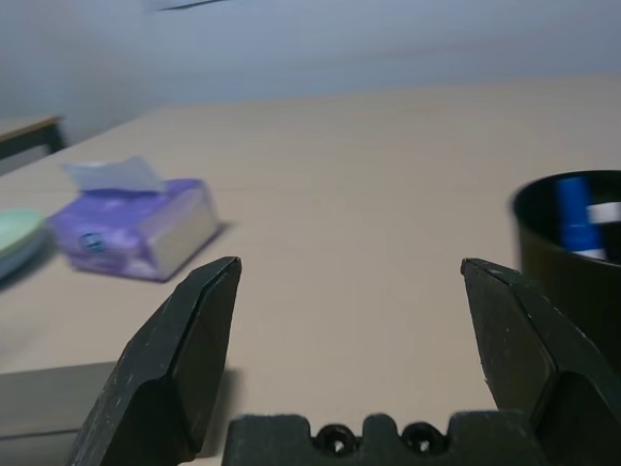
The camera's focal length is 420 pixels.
depth at the surface at (483, 62) (cm)	130.2
shallower of the surface at (290, 319) and the marker at pixel (586, 216)	marker at pixel (586, 216)
distance camera to the surface at (278, 14) (cm)	137.4
straight-line distance the marker at pixel (586, 216) to the surface at (278, 14) (cm)	140.4
measured depth of the surface at (537, 317) (cm)	8.9
farther from viewpoint the surface at (435, 165) vs the surface at (334, 316)	surface at (435, 165)
